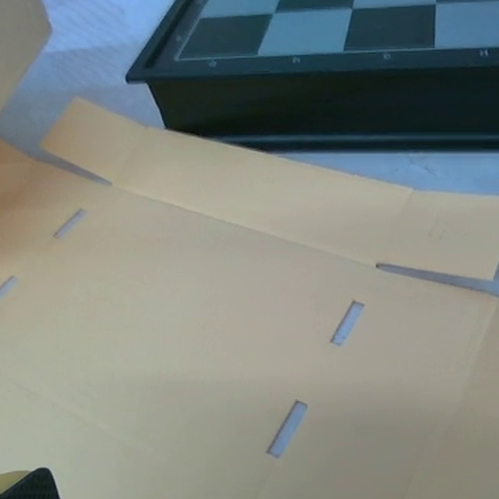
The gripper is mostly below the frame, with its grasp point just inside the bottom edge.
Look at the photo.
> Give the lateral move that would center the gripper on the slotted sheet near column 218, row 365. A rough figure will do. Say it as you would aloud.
Left three centimetres.
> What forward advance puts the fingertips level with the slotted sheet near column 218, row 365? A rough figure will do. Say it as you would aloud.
Nine centimetres.
